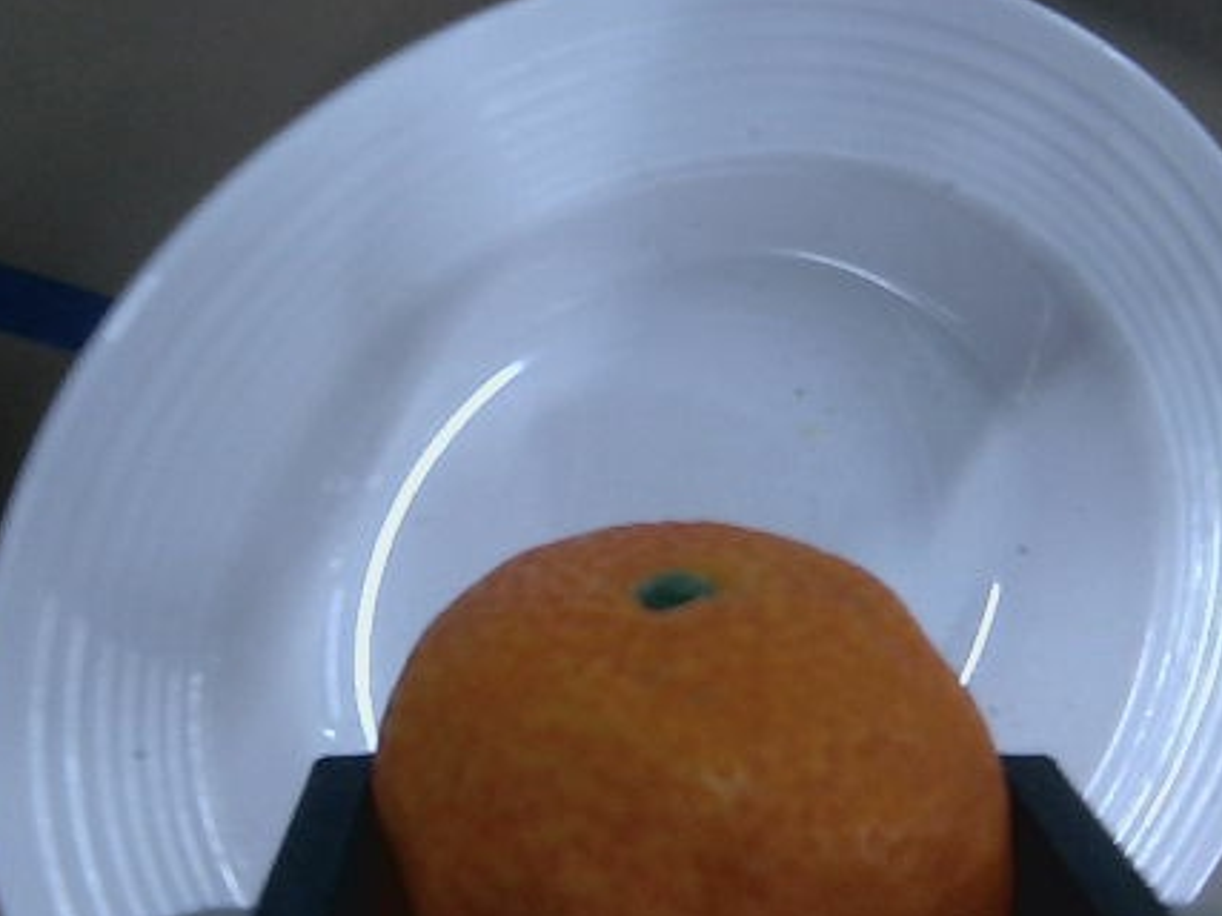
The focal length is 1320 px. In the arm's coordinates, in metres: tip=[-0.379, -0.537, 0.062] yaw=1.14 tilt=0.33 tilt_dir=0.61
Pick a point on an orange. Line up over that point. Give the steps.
Orange: pixel (688, 780)
Going straight down, the gripper lands at: (546, 608)
Offset right in the image ≈ -0.012 m (as if seen from straight overhead; perspective puts the point's pixel right of the landing spot)
Offset up in the image ≈ 0.030 m (as if seen from straight overhead; perspective puts the point's pixel below the landing spot)
Image right, in the arm's axes = (cos(yaw), sin(yaw)) = (cos(1.14), sin(1.14)) = (0.418, 0.909)
Image up, in the arm's axes = (-sin(yaw), cos(yaw)) = (-0.909, 0.418)
Move = offset right × image right + offset up × image up = -0.012 × (0.418, 0.909) + 0.030 × (-0.909, 0.418) = (-0.032, 0.002) m
New position = tip + move = (-0.379, -0.537) + (-0.032, 0.002) = (-0.411, -0.535) m
Distance to move = √((-0.032)² + 0.002²) = 0.032 m
Lined up before the move (within 0.02 m)? 0.032 ≥ 0.02, so no
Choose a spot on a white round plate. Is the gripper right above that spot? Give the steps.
White round plate: pixel (828, 250)
Going straight down, the gripper lands at: (546, 608)
Offset right in the image ≈ 0.040 m
Offset up in the image ≈ 0.059 m
Image right, in the arm's axes = (cos(yaw), sin(yaw)) = (cos(1.14), sin(1.14)) = (0.418, 0.909)
Image up, in the arm's axes = (-sin(yaw), cos(yaw)) = (-0.909, 0.418)
Move = offset right × image right + offset up × image up = 0.040 × (0.418, 0.909) + 0.059 × (-0.909, 0.418) = (-0.037, 0.061) m
New position = tip + move = (-0.379, -0.537) + (-0.037, 0.061) = (-0.416, -0.476) m
Distance to move = √((-0.037)² + 0.061²) = 0.071 m
Lined up (within 0.02 m)? 0.071 ≥ 0.02, so no
